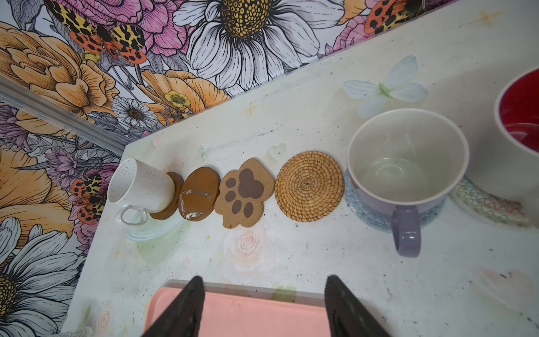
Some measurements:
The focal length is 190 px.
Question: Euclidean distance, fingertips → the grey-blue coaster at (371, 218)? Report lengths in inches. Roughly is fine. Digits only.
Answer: 8

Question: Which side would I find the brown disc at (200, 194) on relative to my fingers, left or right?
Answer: left

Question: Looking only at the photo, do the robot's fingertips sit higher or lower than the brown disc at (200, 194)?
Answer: lower

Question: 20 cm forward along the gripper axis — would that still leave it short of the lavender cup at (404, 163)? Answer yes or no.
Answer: no

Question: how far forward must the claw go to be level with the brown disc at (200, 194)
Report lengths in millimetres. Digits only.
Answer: 271

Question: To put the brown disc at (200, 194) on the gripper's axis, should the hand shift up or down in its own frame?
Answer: down

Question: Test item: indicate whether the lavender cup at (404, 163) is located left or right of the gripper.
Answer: right

